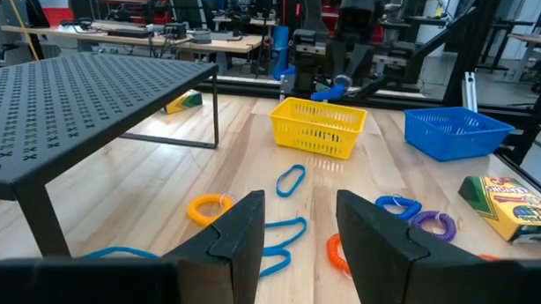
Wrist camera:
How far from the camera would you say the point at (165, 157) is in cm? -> Approximately 44.8 centimeters.
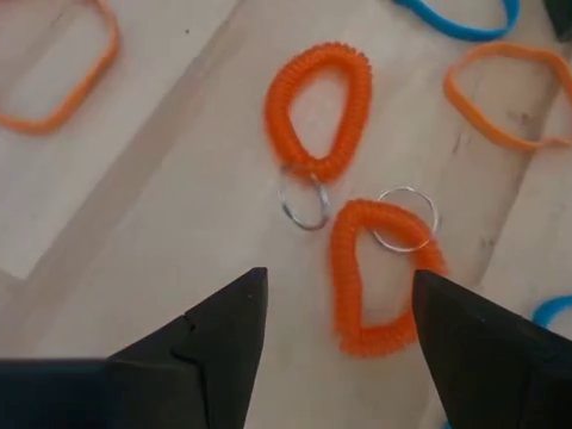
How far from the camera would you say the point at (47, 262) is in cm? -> Approximately 13.2 centimeters.
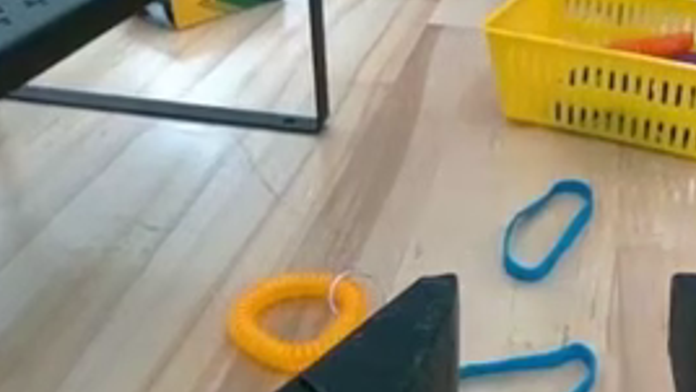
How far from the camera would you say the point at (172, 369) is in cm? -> Approximately 32.0 centimeters.
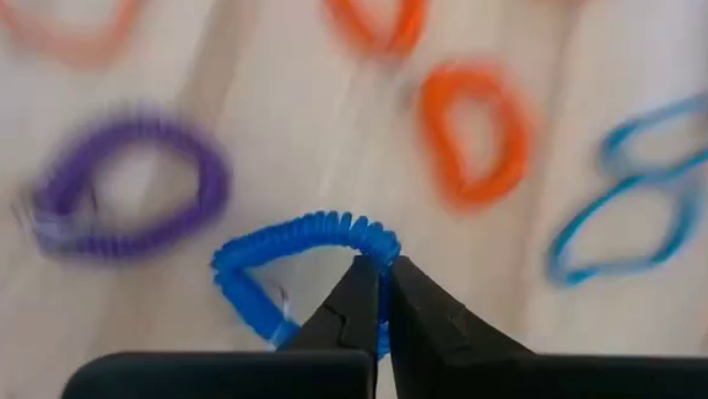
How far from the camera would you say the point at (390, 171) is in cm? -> Approximately 14.6 centimeters.
